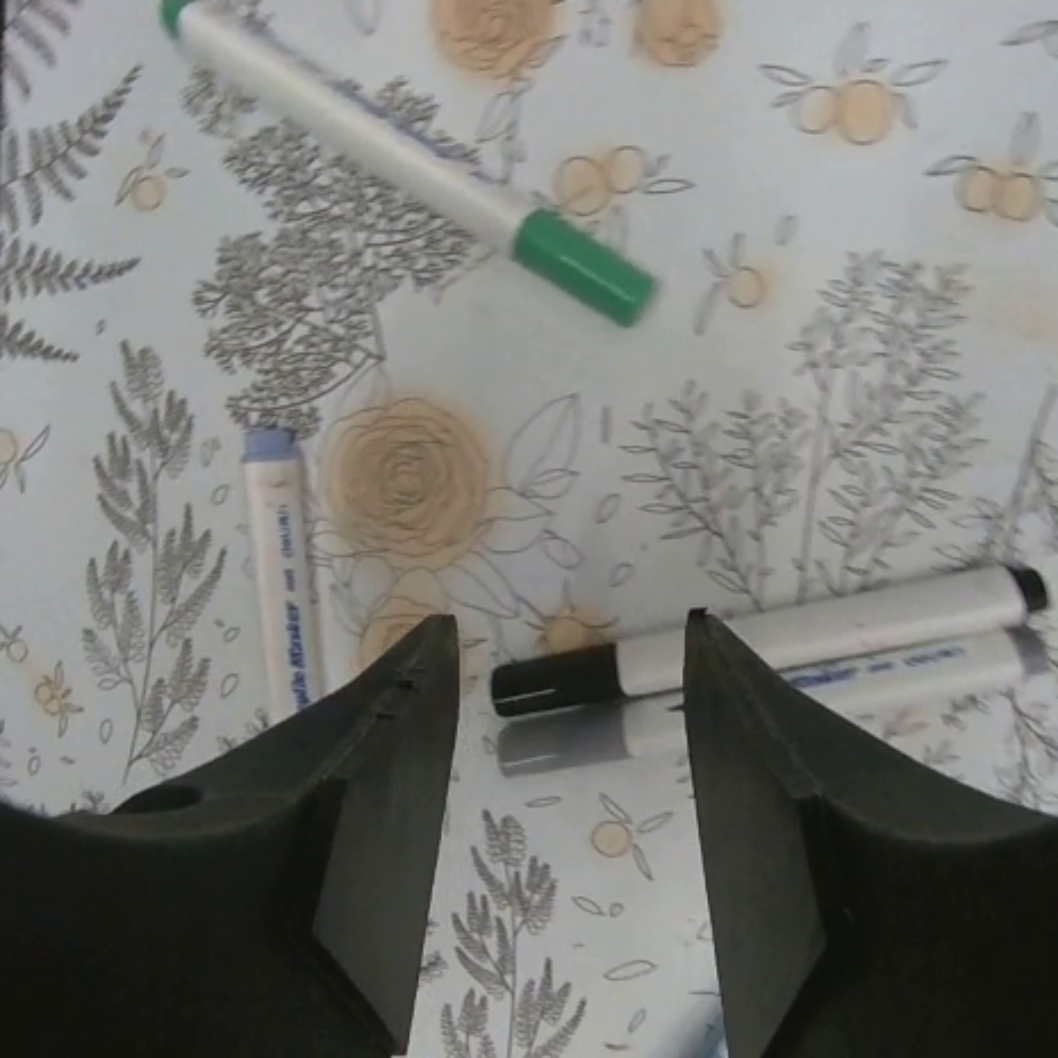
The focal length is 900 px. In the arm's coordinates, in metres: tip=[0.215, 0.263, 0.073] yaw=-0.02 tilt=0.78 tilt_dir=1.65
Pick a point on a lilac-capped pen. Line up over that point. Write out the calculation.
Lilac-capped pen: pixel (265, 447)
Going straight down, the gripper lands at: (597, 580)
Error right in the picture: about -0.076 m
Error up in the picture: about 0.030 m
Picture right, in the arm's axes = (cos(yaw), sin(yaw)) = (cos(-0.02), sin(-0.02)) = (1.000, -0.020)
Picture up, in the arm's axes = (-sin(yaw), cos(yaw)) = (0.020, 1.000)
Move = error right * picture right + error up * picture up = -0.076 * (1.000, -0.020) + 0.030 * (0.020, 1.000) = (-0.075, 0.032) m
Target = tip + move = (0.215, 0.263) + (-0.075, 0.032) = (0.140, 0.295) m
Length of the move = sqrt((-0.075)^2 + 0.032^2) = 0.082 m
Lined up before moving (within 0.02 m)? 0.082 >= 0.02, so no
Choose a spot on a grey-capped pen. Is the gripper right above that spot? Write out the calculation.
Grey-capped pen: pixel (533, 745)
Going straight down, the gripper lands at: (597, 580)
Error right in the picture: about -0.013 m
Error up in the picture: about -0.036 m
Picture right, in the arm's axes = (cos(yaw), sin(yaw)) = (cos(-0.02), sin(-0.02)) = (1.000, -0.020)
Picture up, in the arm's axes = (-sin(yaw), cos(yaw)) = (0.020, 1.000)
Move = error right * picture right + error up * picture up = -0.013 * (1.000, -0.020) + (-0.036) * (0.020, 1.000) = (-0.014, -0.036) m
Target = tip + move = (0.215, 0.263) + (-0.014, -0.036) = (0.201, 0.227) m
Length of the move = sqrt((-0.014)^2 + (-0.036)^2) = 0.039 m
Lined up (within 0.02 m)? 0.039 >= 0.02, so no
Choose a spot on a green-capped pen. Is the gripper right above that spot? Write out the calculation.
Green-capped pen: pixel (585, 269)
Going straight down, the gripper lands at: (597, 580)
Error right in the picture: about -0.001 m
Error up in the picture: about 0.068 m
Picture right, in the arm's axes = (cos(yaw), sin(yaw)) = (cos(-0.02), sin(-0.02)) = (1.000, -0.020)
Picture up, in the arm's axes = (-sin(yaw), cos(yaw)) = (0.020, 1.000)
Move = error right * picture right + error up * picture up = -0.001 * (1.000, -0.020) + 0.068 * (0.020, 1.000) = (0.000, 0.068) m
Target = tip + move = (0.215, 0.263) + (0.000, 0.068) = (0.215, 0.331) m
Length of the move = sqrt(0.000^2 + 0.068^2) = 0.068 m
Lined up (within 0.02 m)? 0.068 >= 0.02, so no
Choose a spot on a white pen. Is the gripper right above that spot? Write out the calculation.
White pen: pixel (874, 620)
Going straight down, the gripper lands at: (597, 580)
Error right in the picture: about 0.060 m
Error up in the picture: about -0.007 m
Picture right, in the arm's axes = (cos(yaw), sin(yaw)) = (cos(-0.02), sin(-0.02)) = (1.000, -0.020)
Picture up, in the arm's axes = (-sin(yaw), cos(yaw)) = (0.020, 1.000)
Move = error right * picture right + error up * picture up = 0.060 * (1.000, -0.020) + (-0.007) * (0.020, 1.000) = (0.060, -0.008) m
Target = tip + move = (0.215, 0.263) + (0.060, -0.008) = (0.275, 0.255) m
Length of the move = sqrt(0.060^2 + (-0.008)^2) = 0.061 m
Lined up (within 0.02 m)? 0.061 >= 0.02, so no
